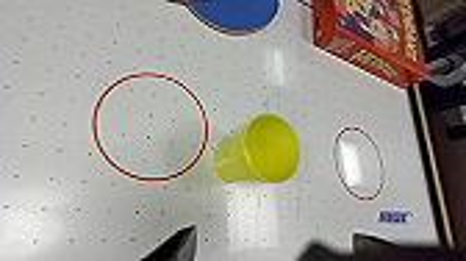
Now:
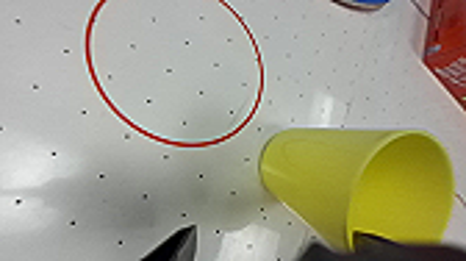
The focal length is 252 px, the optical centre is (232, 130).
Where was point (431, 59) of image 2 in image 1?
[318, 41]
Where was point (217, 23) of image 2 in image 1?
[164, 93]
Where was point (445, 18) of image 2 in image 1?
[321, 3]
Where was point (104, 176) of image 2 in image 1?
[138, 211]
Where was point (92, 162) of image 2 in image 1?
[130, 206]
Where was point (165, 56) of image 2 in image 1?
[142, 130]
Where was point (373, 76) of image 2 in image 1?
[278, 75]
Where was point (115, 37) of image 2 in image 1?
[111, 133]
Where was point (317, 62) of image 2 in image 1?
[237, 85]
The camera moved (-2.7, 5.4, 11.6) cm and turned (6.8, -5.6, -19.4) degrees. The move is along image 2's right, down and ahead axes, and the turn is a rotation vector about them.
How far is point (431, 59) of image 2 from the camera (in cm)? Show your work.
Match in image 1: (318, 41)
Lens distortion: small
With the camera's turn undone = (318, 41) rotated by (-6.8, 5.6, 19.4) degrees = (364, 108)
Shift in x = 364 - 431 = -67 px
Pixels from centre = 364 - 232 = 132 px
Depth = (focal length * move right - pixels from centre * move ahead) / shift = (252 * (-2.7) - 132 * 11.6) / (-67) = (-680.4 - 1531.2) / (-67) = -2211.6 / (-67) = 33.0 cm
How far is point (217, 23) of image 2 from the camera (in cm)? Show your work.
Match in image 1: (164, 93)
Lens distortion: small
With the camera's turn undone = (164, 93) rotated by (-6.8, 5.6, 19.4) degrees = (201, 107)
Shift in y = 107 - 23 = 84 px
Pixels from centre = 107 - 130 = -23 px
Depth = (focal length * move down - pixels from centre * move ahead) / shift = (252 * 5.4 - (-23) * 11.6) / 84 = (1360.8 - (-266.8)) / 84 = 1627.6 / 84 = 19.4 cm
